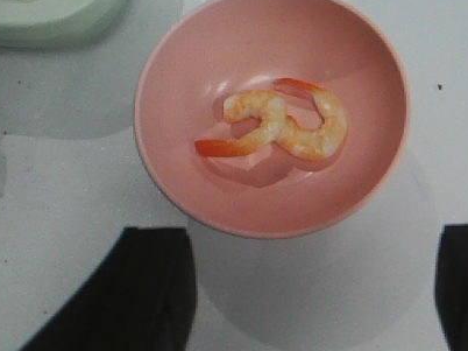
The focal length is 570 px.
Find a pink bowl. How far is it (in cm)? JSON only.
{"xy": [248, 39], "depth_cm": 32.2}
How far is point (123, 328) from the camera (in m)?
0.081
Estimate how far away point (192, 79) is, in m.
0.315
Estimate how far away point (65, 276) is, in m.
0.306
